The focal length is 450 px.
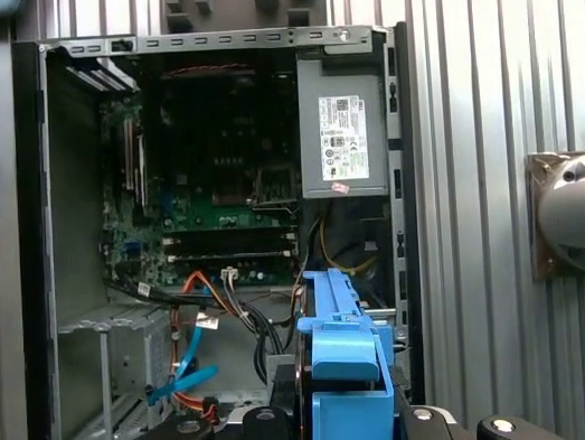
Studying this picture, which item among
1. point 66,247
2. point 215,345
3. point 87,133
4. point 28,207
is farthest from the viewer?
point 215,345

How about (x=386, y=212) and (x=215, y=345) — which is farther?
(x=215, y=345)

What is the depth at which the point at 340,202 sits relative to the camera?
0.556m

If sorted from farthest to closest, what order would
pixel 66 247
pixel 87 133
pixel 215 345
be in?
pixel 215 345 → pixel 87 133 → pixel 66 247

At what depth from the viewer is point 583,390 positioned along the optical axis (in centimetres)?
55.8

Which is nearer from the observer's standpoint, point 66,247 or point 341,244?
point 66,247

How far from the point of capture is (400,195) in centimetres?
40.0

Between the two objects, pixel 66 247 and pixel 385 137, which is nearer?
pixel 385 137

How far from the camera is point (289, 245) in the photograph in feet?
1.788

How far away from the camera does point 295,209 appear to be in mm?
548

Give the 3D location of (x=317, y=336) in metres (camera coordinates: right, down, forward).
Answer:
(0.008, 0.036, 0.137)

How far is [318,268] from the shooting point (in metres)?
0.548

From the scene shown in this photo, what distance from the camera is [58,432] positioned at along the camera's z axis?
1.349ft

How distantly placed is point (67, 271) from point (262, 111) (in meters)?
0.285

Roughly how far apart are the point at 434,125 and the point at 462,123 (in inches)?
1.44

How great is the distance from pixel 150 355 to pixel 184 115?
0.289 m

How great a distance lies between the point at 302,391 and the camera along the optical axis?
0.126 meters

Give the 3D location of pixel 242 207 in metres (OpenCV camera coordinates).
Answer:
(-0.062, -0.015, 0.555)

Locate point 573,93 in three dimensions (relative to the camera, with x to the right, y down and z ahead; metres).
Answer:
(0.366, -0.165, 0.559)

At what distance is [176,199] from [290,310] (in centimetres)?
19.8

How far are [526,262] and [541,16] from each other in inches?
12.69

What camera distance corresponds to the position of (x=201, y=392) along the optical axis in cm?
56.8

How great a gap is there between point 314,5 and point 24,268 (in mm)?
448
